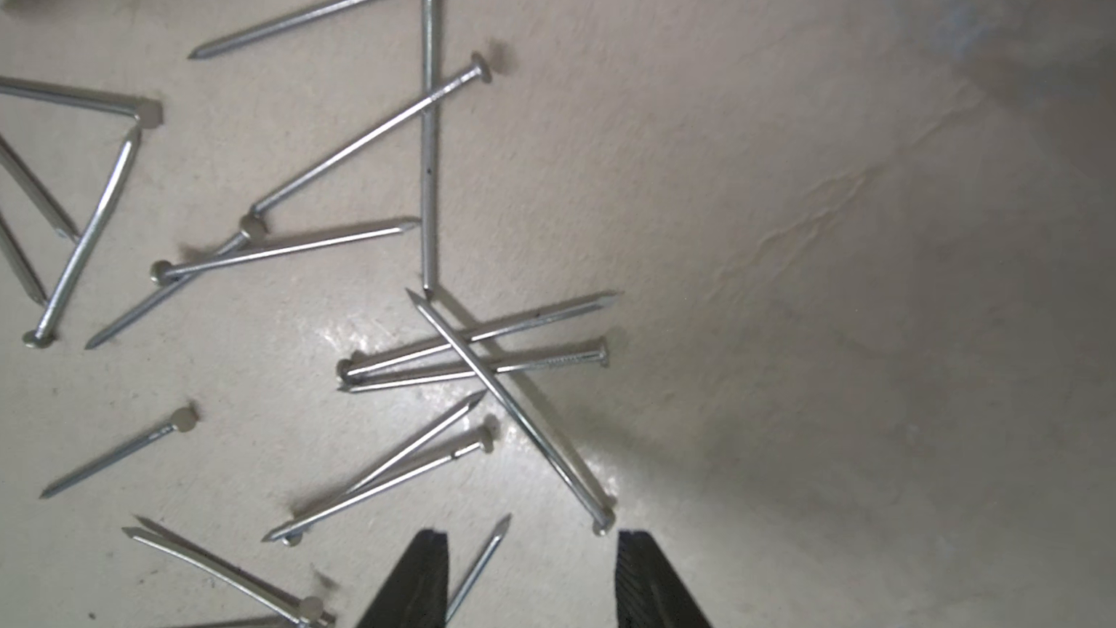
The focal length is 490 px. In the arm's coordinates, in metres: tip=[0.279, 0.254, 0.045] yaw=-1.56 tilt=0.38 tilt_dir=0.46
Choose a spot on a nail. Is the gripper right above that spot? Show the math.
Nail: at (595, 502)
Spot straight below the gripper: (556, 481)
Error right in the image ≈ 0.011 m
Error up in the image ≈ -0.004 m
Image right, in the arm's axes = (cos(yaw), sin(yaw)) = (cos(-1.56), sin(-1.56)) = (0.011, -1.000)
Image up, in the arm's axes = (-sin(yaw), cos(yaw)) = (1.000, 0.011)
Move = error right × image right + error up × image up = 0.011 × (0.011, -1.000) + (-0.004) × (1.000, 0.011) = (-0.004, -0.011) m
Target = tip + move = (0.279, 0.254) + (-0.004, -0.011) = (0.275, 0.243) m
Length of the move = √((-0.004)² + (-0.011)²) = 0.012 m
Lined up (within 0.02 m)? 0.012 < 0.02, so yes
